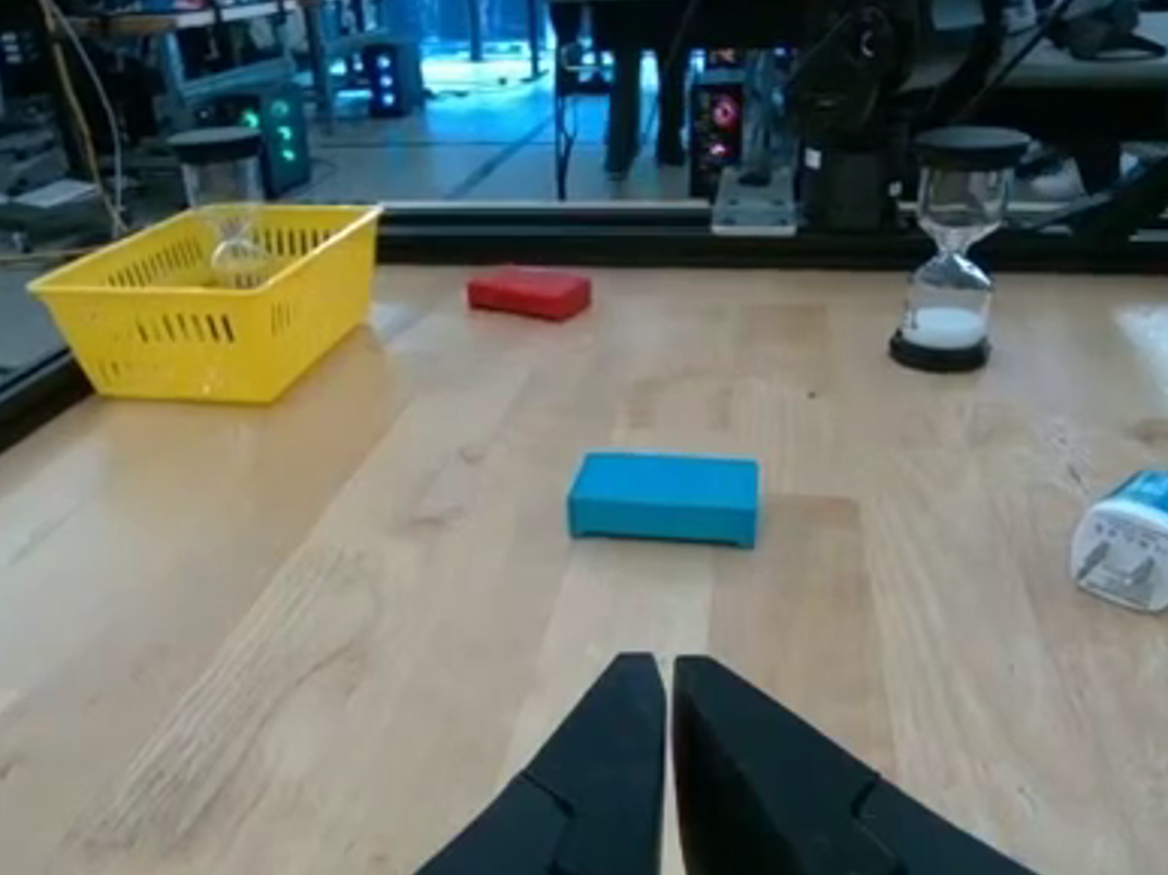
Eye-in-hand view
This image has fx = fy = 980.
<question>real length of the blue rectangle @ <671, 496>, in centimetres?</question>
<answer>roughly 6.0 centimetres</answer>
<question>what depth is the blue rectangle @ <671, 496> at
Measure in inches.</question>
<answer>roughly 12.6 inches</answer>
